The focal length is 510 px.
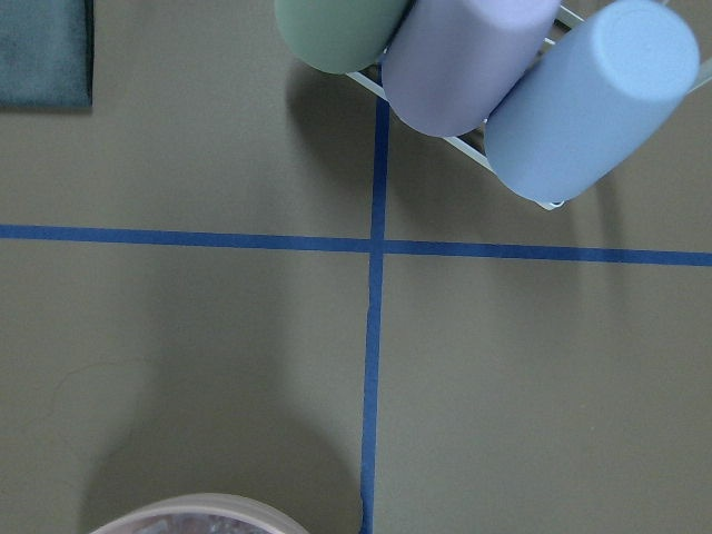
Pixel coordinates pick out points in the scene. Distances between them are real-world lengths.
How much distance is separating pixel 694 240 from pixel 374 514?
0.31m

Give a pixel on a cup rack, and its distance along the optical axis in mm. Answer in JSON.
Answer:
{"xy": [468, 151], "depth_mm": 376}

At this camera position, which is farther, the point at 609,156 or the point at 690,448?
the point at 690,448

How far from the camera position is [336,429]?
37.3 centimetres

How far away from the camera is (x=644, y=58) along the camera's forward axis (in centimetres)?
22.7

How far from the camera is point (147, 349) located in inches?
14.67

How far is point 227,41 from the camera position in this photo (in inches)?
15.21

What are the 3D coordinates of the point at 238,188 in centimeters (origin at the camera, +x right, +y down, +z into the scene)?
(-8.8, -5.7, 38.0)

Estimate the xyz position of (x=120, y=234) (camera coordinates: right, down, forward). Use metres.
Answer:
(-0.173, -0.023, 0.377)

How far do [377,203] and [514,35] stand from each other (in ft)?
0.55

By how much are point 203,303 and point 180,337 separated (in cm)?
2.9

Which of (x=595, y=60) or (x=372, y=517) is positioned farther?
(x=372, y=517)

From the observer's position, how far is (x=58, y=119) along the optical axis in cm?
38.0

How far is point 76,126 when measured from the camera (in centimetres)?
38.0

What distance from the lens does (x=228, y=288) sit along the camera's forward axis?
1.235ft

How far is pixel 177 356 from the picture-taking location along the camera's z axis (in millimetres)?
373

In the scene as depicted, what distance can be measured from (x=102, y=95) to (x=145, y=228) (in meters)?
0.10

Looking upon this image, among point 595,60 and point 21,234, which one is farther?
point 21,234
